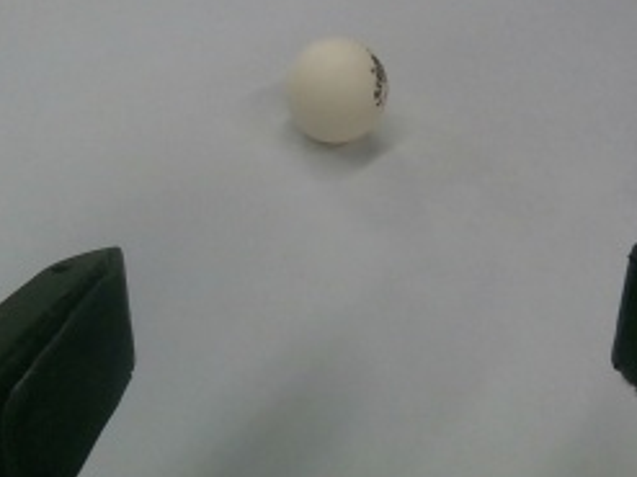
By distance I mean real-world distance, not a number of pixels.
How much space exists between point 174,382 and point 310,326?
0.143 ft

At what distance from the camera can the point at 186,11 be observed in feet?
0.90

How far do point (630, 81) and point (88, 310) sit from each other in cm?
30.2

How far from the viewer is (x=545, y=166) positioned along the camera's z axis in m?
0.24

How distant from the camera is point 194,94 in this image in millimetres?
236

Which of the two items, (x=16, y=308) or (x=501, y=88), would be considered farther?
(x=501, y=88)

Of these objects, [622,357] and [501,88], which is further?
[501,88]

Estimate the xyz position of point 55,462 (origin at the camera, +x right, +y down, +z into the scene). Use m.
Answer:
(-0.033, 0.028, 0.070)

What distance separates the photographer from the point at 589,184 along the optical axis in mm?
233

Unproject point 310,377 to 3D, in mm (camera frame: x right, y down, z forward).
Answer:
(-2, 40, 162)

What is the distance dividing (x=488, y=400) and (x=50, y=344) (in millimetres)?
131

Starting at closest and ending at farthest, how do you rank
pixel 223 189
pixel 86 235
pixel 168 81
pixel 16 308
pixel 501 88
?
pixel 16 308
pixel 86 235
pixel 223 189
pixel 168 81
pixel 501 88

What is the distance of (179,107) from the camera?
0.23m

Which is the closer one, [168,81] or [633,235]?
[633,235]

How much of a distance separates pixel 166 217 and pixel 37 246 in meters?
0.04

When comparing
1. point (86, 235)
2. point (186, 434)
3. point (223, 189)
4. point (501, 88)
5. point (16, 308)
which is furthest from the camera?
point (501, 88)

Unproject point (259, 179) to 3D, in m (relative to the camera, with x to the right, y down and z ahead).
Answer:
(-0.022, -0.022, 0.210)

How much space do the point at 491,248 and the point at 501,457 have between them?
0.249 feet

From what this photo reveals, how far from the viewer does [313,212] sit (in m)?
0.20

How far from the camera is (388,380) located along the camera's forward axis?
0.540ft

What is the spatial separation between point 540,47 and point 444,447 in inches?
9.16

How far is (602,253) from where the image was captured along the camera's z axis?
0.21m

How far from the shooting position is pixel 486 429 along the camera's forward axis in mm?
158
